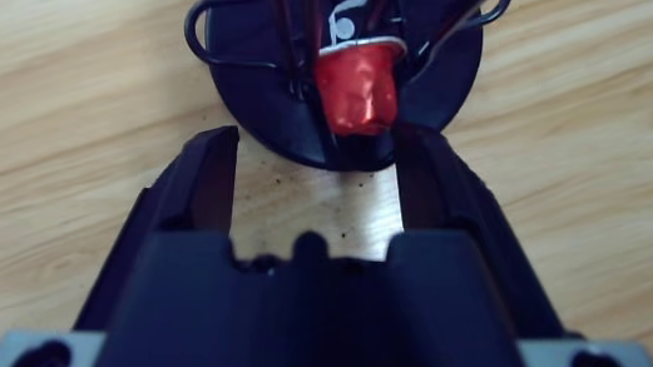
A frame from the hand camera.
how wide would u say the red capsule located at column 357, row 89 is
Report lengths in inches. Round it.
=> approx. 1 in
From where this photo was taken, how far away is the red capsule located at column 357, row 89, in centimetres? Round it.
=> approx. 11 cm
